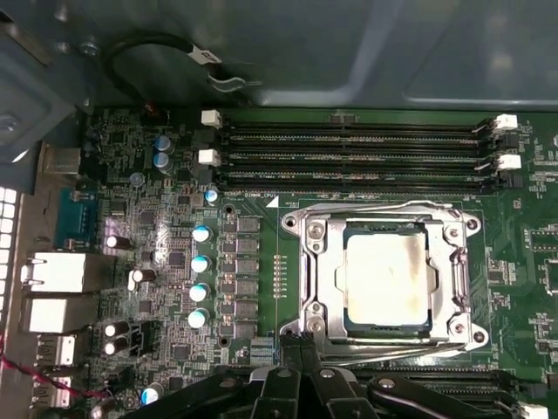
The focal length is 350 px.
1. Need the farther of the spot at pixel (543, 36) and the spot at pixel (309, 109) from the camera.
spot at pixel (309, 109)
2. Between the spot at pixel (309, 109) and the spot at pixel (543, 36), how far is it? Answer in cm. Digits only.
10.3
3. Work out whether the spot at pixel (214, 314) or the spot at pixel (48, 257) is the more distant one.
spot at pixel (214, 314)
